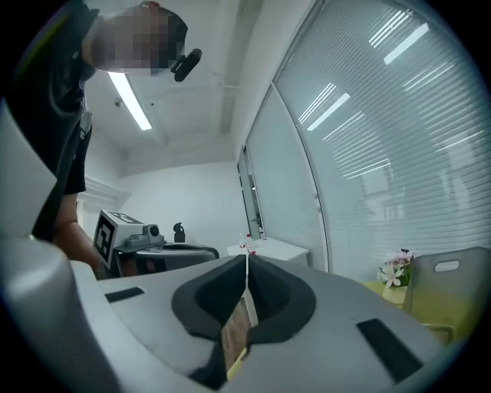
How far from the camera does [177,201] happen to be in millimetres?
2368

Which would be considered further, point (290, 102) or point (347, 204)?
point (290, 102)

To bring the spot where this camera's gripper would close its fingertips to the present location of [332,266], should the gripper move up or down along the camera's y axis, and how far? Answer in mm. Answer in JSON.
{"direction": "down", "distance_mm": 438}

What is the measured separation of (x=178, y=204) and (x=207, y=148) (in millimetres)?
1533

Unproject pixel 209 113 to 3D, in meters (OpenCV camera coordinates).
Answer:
(-0.848, -1.896, 2.275)

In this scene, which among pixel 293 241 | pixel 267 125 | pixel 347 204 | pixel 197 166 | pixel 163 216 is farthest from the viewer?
pixel 197 166

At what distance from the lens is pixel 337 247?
615 mm

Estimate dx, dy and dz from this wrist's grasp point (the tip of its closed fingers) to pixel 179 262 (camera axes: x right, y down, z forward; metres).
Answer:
(-0.075, 0.027, 0.013)

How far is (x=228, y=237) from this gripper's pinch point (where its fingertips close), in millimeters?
2565

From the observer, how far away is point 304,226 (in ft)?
2.947

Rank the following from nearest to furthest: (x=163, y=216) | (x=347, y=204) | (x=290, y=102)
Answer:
(x=347, y=204) → (x=290, y=102) → (x=163, y=216)

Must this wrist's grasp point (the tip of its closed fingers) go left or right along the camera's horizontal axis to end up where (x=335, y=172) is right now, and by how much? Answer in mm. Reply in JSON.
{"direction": "right", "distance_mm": 540}

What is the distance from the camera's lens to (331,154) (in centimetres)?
58.9

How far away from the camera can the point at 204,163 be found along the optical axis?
264.9 centimetres

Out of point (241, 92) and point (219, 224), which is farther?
point (219, 224)

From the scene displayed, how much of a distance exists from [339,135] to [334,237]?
0.627 m

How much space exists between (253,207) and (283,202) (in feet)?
2.468

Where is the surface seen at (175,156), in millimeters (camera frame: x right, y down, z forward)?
(-1731, -988, 2508)

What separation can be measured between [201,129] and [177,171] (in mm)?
1239

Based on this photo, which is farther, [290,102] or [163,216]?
[163,216]

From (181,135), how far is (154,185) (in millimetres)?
1462

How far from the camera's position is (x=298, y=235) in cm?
97.6

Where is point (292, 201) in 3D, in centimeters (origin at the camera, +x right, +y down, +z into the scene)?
(41.8, 3.9, 101.6)

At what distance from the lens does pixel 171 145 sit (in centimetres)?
252.2

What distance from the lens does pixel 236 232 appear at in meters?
2.553

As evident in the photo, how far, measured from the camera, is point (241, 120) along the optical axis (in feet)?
6.266

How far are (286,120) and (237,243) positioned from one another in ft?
8.001
